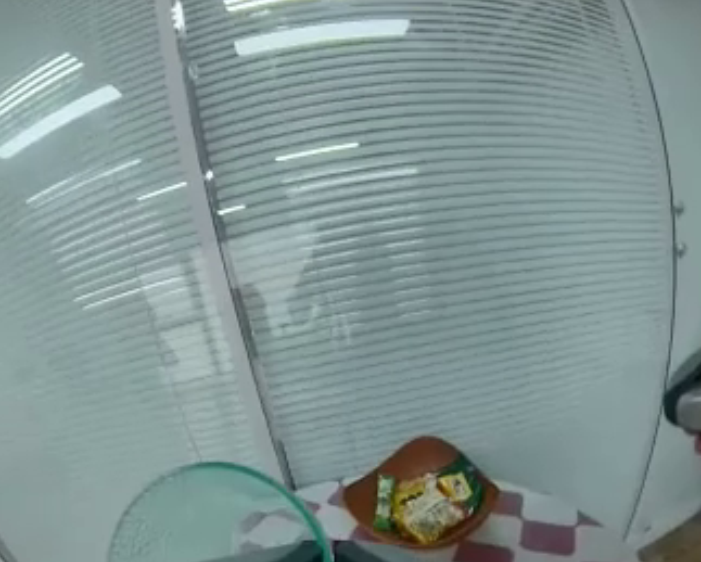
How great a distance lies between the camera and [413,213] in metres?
0.640

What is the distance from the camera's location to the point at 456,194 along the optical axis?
64.6 cm

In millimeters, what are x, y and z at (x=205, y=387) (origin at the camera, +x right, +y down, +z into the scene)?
(-296, 202, 598)

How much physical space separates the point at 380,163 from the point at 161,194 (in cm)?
40.8

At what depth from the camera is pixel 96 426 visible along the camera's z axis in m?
0.568

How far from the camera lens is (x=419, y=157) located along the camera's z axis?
63.8 centimetres

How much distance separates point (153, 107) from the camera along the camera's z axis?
574 millimetres

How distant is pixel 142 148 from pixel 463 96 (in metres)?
0.617

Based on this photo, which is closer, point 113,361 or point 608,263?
point 113,361

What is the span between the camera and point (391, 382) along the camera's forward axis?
644 mm

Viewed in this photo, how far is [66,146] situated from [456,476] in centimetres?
98.9

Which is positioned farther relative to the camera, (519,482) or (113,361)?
(519,482)

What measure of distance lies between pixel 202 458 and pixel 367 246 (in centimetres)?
56.9

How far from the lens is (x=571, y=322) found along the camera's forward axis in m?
0.673

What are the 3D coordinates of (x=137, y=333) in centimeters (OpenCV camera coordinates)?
(-42.5, 8.3, 58.1)

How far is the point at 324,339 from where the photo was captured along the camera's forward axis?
0.631m

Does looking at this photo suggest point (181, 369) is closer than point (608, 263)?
Yes
